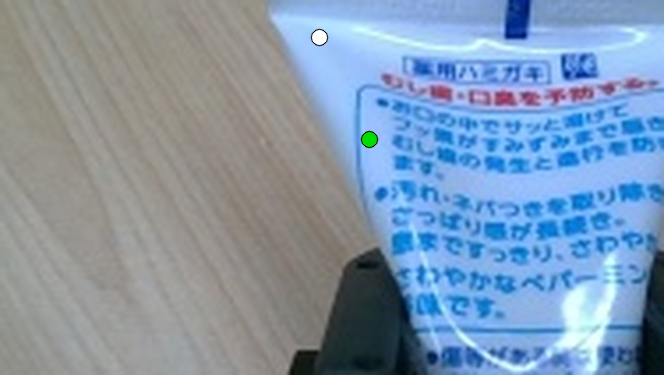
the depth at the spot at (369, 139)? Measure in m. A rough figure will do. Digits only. 0.09
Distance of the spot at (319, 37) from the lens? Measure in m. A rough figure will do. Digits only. 0.09
